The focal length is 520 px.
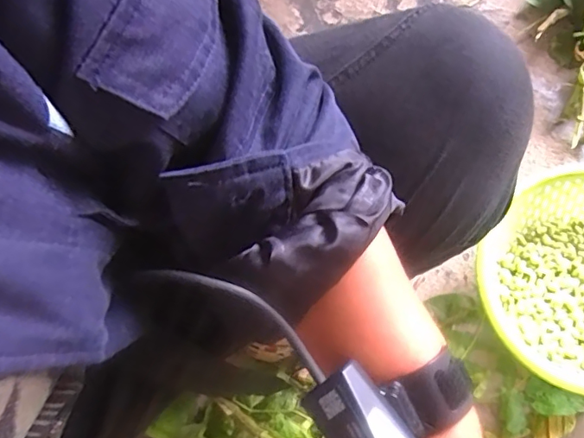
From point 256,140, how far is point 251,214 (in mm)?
36

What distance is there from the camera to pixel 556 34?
0.776 m

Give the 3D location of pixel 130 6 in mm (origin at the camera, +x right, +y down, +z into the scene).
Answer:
(-54, -75, 208)

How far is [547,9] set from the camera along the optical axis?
30.40 inches

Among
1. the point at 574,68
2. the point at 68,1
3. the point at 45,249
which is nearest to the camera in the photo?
the point at 68,1

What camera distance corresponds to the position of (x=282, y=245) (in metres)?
0.247

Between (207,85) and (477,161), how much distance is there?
17.1 centimetres

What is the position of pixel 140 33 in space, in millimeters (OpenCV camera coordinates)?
(-52, -68, 212)

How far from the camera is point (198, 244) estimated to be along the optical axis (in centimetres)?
28.0

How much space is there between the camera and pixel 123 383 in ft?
1.108

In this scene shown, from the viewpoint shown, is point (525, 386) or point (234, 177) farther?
point (525, 386)

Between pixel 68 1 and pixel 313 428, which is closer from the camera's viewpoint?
pixel 68 1

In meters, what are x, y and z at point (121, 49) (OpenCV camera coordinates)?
(-0.058, -0.060, 0.210)

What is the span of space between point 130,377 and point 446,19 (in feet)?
0.966

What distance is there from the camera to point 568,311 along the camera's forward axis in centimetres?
59.9

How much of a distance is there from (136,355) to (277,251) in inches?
5.55

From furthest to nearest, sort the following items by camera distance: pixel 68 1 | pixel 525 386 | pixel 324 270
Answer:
pixel 525 386
pixel 324 270
pixel 68 1

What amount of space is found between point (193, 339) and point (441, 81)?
23.3cm

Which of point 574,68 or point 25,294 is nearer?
point 25,294

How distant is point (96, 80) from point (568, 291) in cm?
59.6

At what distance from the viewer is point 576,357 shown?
57.5 centimetres

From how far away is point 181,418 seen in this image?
664 mm

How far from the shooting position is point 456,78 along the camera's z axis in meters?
0.304
